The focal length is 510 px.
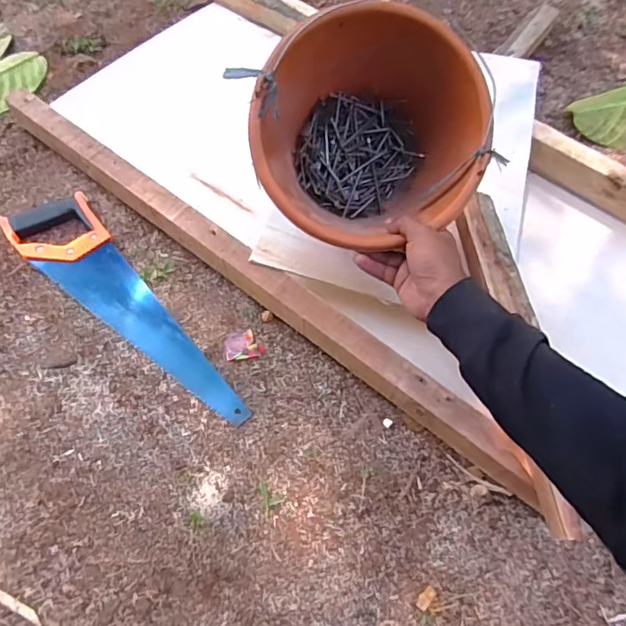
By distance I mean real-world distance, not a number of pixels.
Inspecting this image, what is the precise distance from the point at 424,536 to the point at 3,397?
0.54 meters

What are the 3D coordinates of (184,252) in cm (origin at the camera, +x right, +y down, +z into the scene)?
(-18.8, -8.8, 73.8)

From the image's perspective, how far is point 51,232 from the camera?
75.0cm

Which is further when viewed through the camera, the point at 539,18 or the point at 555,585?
the point at 539,18

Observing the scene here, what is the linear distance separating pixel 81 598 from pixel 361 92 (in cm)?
66.0

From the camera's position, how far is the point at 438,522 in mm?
585

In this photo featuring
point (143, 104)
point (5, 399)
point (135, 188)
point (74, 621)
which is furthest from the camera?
point (143, 104)

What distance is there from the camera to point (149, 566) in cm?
55.9

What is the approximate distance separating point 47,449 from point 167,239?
1.056 feet

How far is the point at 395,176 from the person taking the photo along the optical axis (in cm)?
67.1

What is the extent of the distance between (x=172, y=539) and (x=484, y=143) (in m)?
0.55

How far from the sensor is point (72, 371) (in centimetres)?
65.8

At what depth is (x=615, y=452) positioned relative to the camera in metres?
0.35

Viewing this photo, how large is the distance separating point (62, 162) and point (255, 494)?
2.004ft

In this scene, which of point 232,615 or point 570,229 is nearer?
point 232,615

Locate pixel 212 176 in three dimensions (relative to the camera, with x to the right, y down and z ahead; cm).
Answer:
(-15.9, -21.6, 79.6)

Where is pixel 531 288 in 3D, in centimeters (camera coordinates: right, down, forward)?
(31.8, -3.7, 73.5)

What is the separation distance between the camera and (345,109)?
0.63m

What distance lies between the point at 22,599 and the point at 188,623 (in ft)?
0.58

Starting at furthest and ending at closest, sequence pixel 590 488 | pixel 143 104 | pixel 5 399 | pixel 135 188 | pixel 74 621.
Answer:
1. pixel 143 104
2. pixel 135 188
3. pixel 5 399
4. pixel 74 621
5. pixel 590 488

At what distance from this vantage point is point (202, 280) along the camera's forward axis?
72.0 centimetres

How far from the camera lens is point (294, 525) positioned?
0.58 meters
